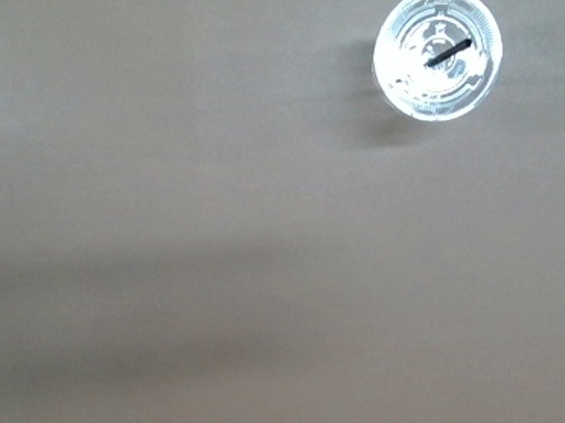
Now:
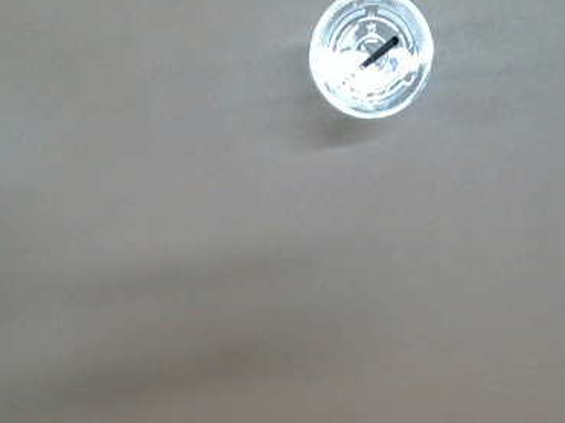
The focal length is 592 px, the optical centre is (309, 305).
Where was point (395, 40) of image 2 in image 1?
[467, 42]
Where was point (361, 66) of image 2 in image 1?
[425, 65]
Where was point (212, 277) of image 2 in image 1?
[248, 272]
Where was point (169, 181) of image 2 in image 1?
[212, 172]
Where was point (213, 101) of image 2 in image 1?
[263, 92]
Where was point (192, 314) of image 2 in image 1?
[225, 308]
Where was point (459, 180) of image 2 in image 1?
[506, 188]
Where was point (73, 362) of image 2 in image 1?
[101, 350]
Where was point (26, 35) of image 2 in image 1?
[77, 14]
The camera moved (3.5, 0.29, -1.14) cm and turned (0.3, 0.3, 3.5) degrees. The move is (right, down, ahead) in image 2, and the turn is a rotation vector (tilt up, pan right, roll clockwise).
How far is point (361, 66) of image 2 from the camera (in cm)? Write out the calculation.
In image 1: (425, 65)
Lens distortion: small
With the camera's turn undone = (425, 65) rotated by (-0.3, -0.3, -3.5) degrees = (407, 62)
Disparity in x = 407 - 361 = 46 px
Pixels from centre = 407 - 309 = 98 px
Depth = (focal length × move right - pixels from centre × move ahead) / disparity = (592 × 3.5 - 98 × (-1.14)) / 46 = (2072 - (-111.72)) / 46 = 2183.72 / 46 = 47.5 cm
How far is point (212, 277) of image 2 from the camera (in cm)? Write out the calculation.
In image 1: (248, 272)
Lens distortion: small
With the camera's turn undone = (248, 272) rotated by (-0.3, -0.3, -3.5) degrees = (243, 279)
Disparity in x = 243 - 212 = 31 px
Pixels from centre = 243 - 309 = -66 px
Depth = (focal length × move right - pixels from centre × move ahead) / disparity = (592 × 3.5 - (-66) × (-1.14)) / 31 = (2072 - 75.24) / 31 = 1996.76 / 31 = 64.4 cm
